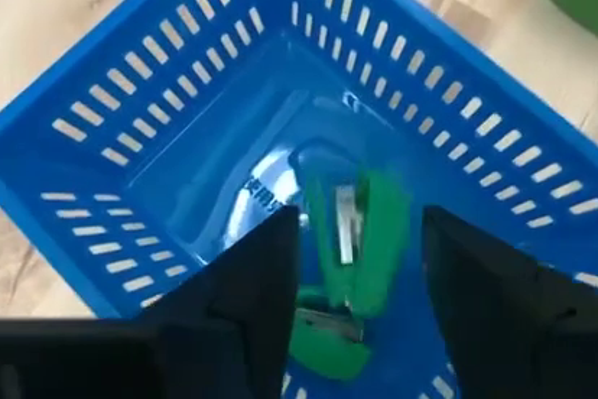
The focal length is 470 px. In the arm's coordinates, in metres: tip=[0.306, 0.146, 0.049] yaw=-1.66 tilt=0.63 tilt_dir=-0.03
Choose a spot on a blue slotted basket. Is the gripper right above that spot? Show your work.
Blue slotted basket: at (145, 126)
Going straight down, the gripper lands at: (358, 243)
Offset right in the picture ≈ -0.074 m
Offset up in the picture ≈ 0.039 m
Picture right, in the arm's axes = (cos(yaw), sin(yaw)) = (cos(-1.66), sin(-1.66)) = (-0.089, -0.996)
Picture up, in the arm's axes = (-sin(yaw), cos(yaw)) = (0.996, -0.089)
Move = offset right × picture right + offset up × picture up = -0.074 × (-0.089, -0.996) + 0.039 × (0.996, -0.089) = (0.045, 0.070) m
New position = tip + move = (0.306, 0.146) + (0.045, 0.070) = (0.351, 0.216) m
Distance to move = √(0.045² + 0.070²) = 0.083 m
Lined up (within 0.02 m)? 0.083 ≥ 0.02, so no
